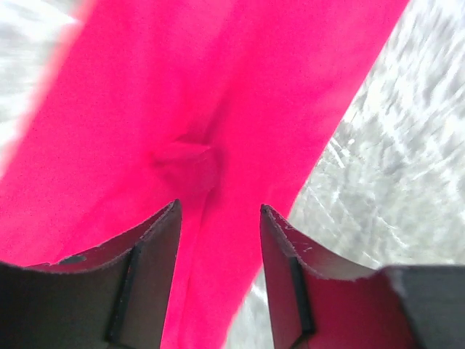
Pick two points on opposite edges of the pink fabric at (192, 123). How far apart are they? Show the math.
True size ~ 19.7 cm
Endpoints: (67, 56), (302, 183)
Size in pixels = sqrt((302 - 67)**2 + (183 - 56)**2) = 267 px
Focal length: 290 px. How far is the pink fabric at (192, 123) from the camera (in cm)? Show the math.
Distance = focal length * true size / size in pixels = 290 * 19.7 / 267 = 21.4 cm
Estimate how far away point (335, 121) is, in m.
0.231
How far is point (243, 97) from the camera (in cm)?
21.1
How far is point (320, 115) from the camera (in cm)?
22.5
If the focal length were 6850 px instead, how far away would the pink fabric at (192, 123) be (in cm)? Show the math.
Distance = focal length * true size / size in pixels = 6850 * 19.7 / 267 = 505.4 cm
